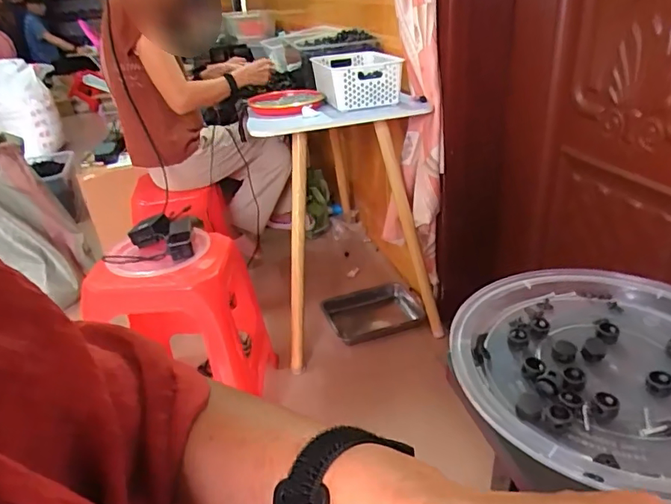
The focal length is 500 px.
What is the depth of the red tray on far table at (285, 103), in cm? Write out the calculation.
Edges: (248, 107), (324, 98)
Real size ≈ 21.5 cm
Apparent size = √((324 − 248)² + (107 − 98)²) = 77 px
Depth = focal length × real size ÷ apparent size = 500 × 21.5 ÷ 77 = 139.6 cm
